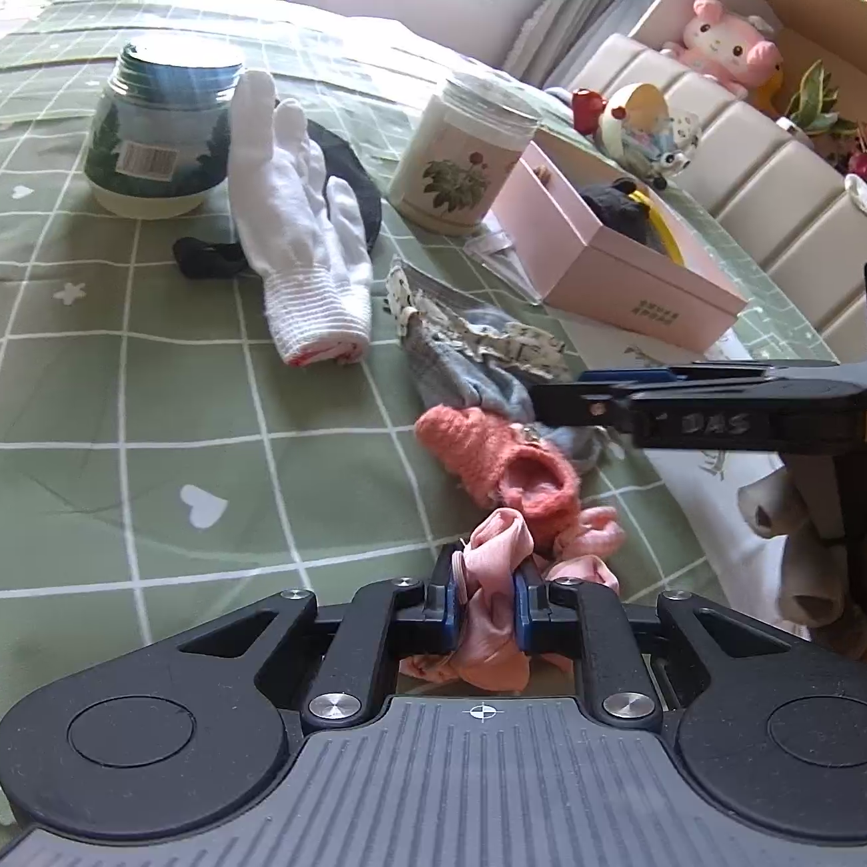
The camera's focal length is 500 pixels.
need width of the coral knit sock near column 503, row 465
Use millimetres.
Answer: Approx. 31 millimetres
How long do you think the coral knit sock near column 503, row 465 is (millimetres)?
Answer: Approx. 64 millimetres
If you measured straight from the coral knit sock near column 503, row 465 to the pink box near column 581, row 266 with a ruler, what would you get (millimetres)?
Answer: Approx. 190 millimetres
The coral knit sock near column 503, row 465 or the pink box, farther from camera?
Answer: The pink box
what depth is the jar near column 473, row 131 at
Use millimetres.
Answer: Approx. 267 millimetres
